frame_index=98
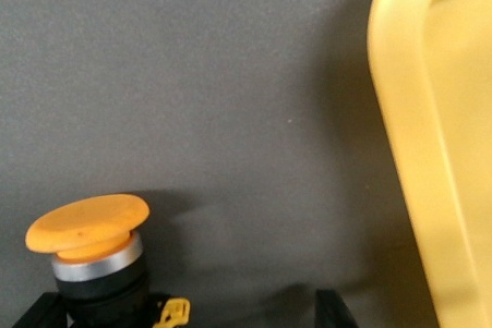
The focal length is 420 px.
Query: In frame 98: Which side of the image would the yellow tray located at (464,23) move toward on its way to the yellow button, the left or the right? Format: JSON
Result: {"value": "left"}
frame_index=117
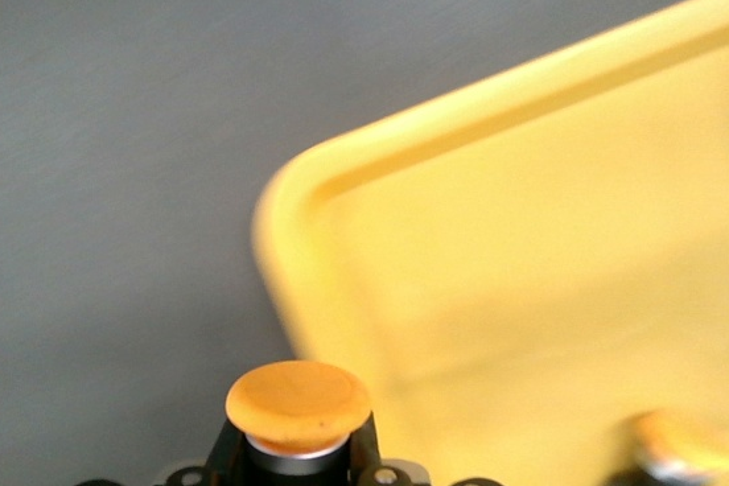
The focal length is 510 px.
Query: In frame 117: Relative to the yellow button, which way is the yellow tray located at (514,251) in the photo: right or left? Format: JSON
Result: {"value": "right"}
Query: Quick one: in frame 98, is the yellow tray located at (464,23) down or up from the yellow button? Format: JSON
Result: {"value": "up"}
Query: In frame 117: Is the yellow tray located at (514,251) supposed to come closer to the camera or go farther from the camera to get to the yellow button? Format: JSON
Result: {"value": "closer"}
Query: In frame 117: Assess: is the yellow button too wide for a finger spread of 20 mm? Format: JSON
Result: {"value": true}
